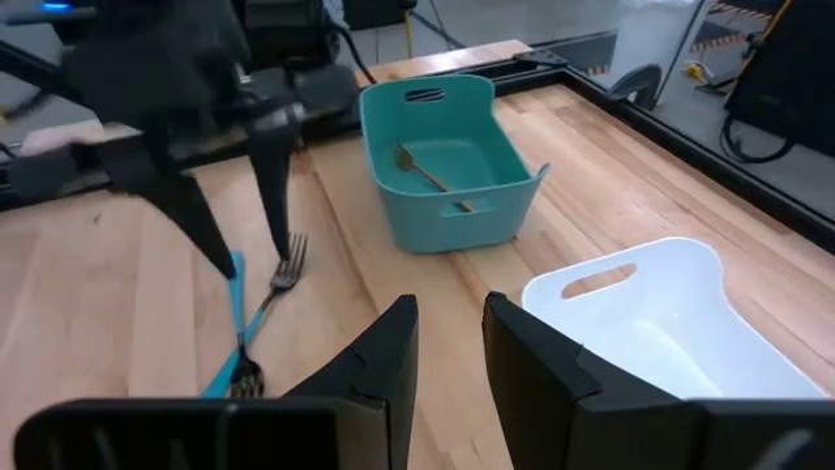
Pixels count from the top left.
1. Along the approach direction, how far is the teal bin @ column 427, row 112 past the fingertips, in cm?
41.1
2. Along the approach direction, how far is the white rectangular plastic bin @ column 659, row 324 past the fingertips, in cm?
17.5
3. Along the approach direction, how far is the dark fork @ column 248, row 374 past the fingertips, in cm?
15.0
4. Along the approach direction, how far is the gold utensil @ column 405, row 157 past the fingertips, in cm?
38.3
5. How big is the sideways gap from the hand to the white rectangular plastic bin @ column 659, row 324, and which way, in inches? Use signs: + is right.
6.8
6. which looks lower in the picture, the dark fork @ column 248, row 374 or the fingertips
The dark fork @ column 248, row 374.
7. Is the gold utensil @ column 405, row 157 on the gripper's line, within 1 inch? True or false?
False.
